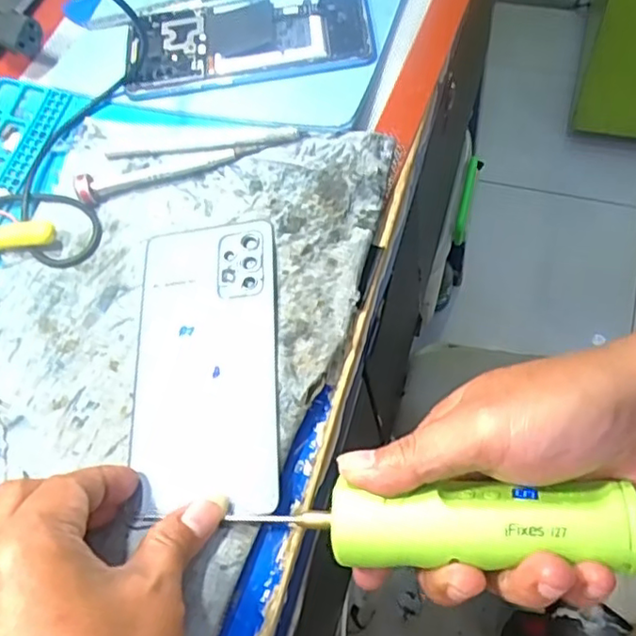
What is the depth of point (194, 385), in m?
0.310
